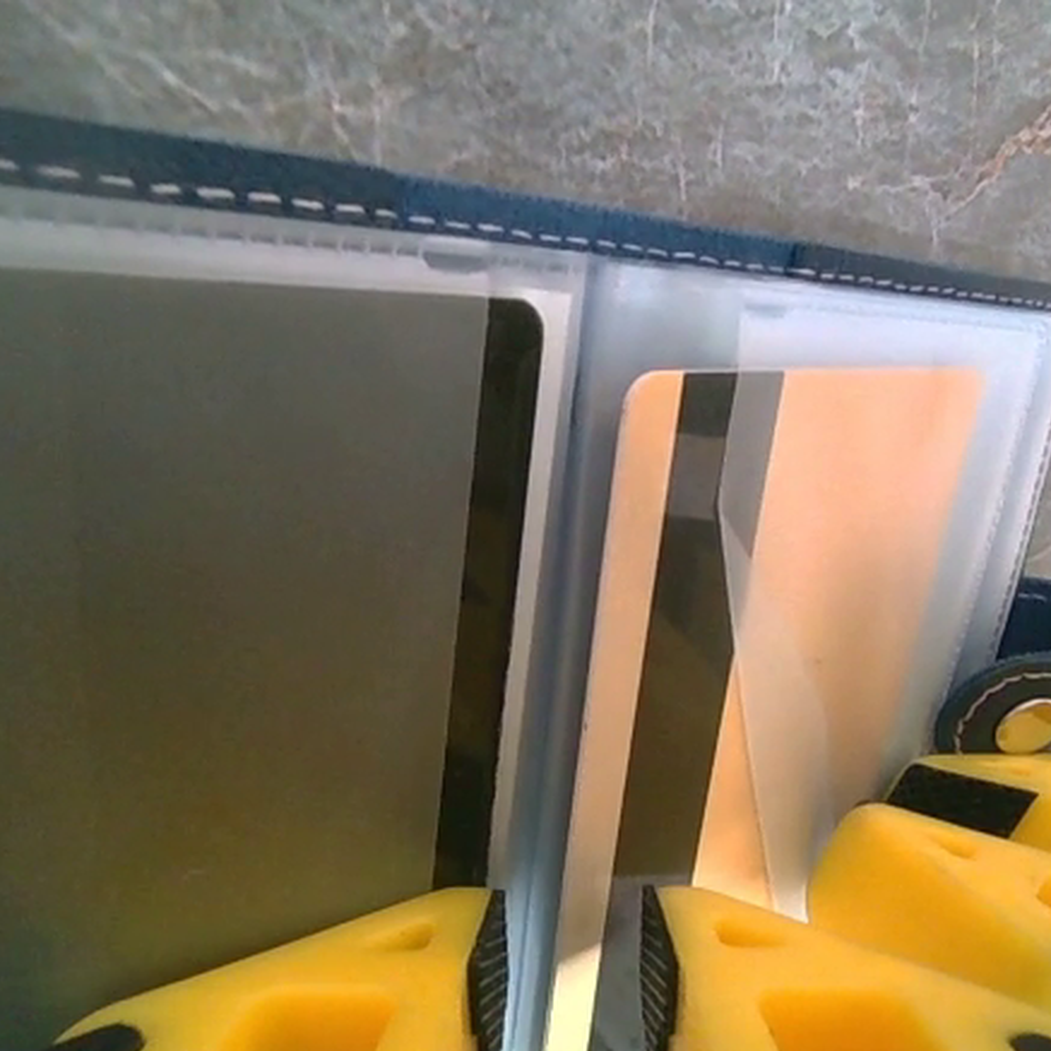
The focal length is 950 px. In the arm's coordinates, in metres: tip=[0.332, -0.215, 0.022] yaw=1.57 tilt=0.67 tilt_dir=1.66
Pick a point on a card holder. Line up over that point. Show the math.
Card holder: pixel (212, 474)
Where the gripper would land: (572, 929)
Error right in the picture ≈ -0.025 m
Error up in the picture ≈ 0.051 m
Picture right, in the arm's axes = (cos(yaw), sin(yaw)) = (cos(1.57), sin(1.57)) = (0.001, 1.000)
Picture up, in the arm's axes = (-sin(yaw), cos(yaw)) = (-1.000, 0.001)
Move = error right * picture right + error up * picture up = -0.025 * (0.001, 1.000) + 0.051 * (-1.000, 0.001) = (-0.051, -0.025) m
Target = tip + move = (0.332, -0.215) + (-0.051, -0.025) = (0.281, -0.240) m
Distance to move = sqrt((-0.051)^2 + (-0.025)^2) = 0.057 m
Lined up to begin with (within 0.02 m)? 0.057 >= 0.02, so no
